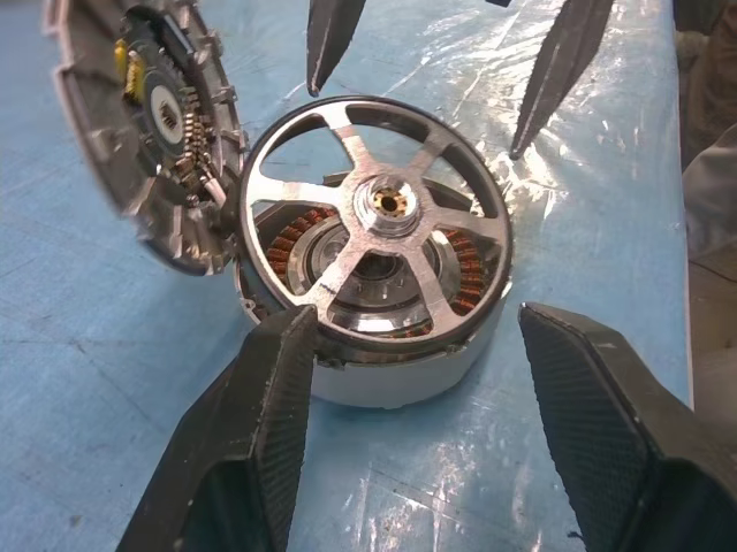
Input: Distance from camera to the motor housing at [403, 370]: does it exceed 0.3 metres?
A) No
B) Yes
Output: A)
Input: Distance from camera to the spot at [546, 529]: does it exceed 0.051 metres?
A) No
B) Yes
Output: B)
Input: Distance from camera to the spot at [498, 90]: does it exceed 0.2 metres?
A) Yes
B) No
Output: A)
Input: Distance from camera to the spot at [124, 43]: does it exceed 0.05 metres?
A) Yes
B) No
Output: A)
